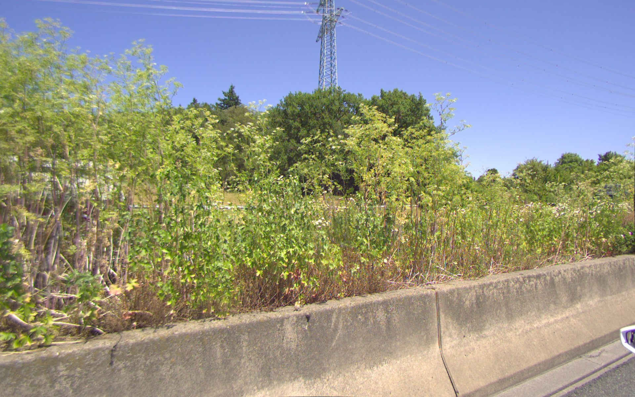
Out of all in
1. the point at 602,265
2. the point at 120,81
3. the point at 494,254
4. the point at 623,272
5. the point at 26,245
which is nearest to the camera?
the point at 120,81

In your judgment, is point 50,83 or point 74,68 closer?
point 50,83

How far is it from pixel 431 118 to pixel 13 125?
3413mm

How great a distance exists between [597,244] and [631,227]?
38.9 inches

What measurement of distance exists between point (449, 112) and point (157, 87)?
2596mm

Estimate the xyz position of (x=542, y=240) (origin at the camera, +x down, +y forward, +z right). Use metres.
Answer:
(0.47, 4.02, 2.75)

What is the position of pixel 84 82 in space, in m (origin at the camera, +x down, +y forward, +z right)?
(-0.85, 2.45, -1.77)

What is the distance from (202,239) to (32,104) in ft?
5.04

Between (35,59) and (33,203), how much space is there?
0.84 meters

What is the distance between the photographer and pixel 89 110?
7.87 feet

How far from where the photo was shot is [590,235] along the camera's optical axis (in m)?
4.80

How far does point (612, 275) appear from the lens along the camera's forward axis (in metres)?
4.30

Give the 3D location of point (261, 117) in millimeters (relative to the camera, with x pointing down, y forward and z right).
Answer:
(-735, 3008, -537)

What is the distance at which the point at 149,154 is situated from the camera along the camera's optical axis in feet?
7.33

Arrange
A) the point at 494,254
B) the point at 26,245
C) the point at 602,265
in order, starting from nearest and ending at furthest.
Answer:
1. the point at 26,245
2. the point at 494,254
3. the point at 602,265

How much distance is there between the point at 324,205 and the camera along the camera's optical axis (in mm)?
3684

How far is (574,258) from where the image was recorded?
170 inches

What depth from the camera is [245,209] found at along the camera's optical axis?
2329 millimetres

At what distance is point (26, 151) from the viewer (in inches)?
74.0

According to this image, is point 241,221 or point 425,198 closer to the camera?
point 241,221

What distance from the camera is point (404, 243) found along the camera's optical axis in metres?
3.70

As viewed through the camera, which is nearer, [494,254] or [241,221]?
[241,221]

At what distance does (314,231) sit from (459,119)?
1.81 m
